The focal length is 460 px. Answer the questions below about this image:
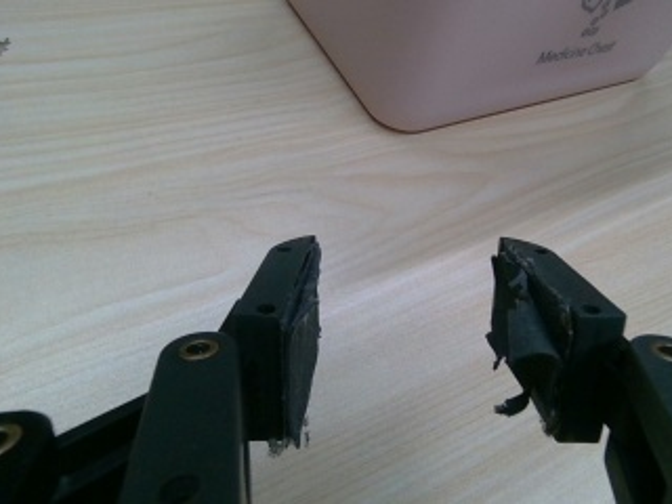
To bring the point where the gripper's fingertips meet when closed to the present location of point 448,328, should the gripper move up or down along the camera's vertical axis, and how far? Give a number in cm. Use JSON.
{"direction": "down", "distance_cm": 2.1}

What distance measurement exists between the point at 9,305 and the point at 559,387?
16.5cm

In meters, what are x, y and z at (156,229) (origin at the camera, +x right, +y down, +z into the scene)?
(-0.067, -0.008, 0.177)

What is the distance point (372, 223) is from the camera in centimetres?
19.1

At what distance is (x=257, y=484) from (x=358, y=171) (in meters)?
0.131

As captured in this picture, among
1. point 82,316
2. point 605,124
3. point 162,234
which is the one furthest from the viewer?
point 605,124

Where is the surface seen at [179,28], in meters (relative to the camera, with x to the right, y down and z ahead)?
(-0.083, -0.120, 0.249)

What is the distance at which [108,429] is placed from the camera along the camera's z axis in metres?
0.066

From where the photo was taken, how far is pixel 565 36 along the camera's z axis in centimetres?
20.6

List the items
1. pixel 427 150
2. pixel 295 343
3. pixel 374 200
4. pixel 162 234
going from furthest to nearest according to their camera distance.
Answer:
pixel 427 150
pixel 374 200
pixel 162 234
pixel 295 343

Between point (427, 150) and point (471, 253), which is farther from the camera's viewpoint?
point (427, 150)

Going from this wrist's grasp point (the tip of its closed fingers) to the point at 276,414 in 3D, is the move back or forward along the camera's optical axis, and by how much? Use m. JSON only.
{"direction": "back", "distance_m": 0.035}

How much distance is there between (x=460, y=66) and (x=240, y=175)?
0.106m

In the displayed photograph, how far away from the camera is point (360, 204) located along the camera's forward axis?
0.641 ft

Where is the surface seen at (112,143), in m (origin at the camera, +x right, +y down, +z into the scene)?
(-0.094, -0.046, 0.199)

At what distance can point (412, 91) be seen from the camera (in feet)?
0.660

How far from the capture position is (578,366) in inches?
2.86

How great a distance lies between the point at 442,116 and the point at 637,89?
155mm

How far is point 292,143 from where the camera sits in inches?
8.29

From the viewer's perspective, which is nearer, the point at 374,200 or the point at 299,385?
the point at 299,385

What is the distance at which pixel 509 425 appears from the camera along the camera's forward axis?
0.491ft

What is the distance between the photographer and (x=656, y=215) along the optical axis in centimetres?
21.4

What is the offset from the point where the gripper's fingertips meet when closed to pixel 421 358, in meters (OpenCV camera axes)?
(0.012, 0.030, 0.047)

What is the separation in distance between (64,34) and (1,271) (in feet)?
0.451

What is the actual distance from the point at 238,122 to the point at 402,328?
0.400 ft

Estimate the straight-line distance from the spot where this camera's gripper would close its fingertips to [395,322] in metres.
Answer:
0.057

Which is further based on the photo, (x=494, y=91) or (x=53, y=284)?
(x=494, y=91)
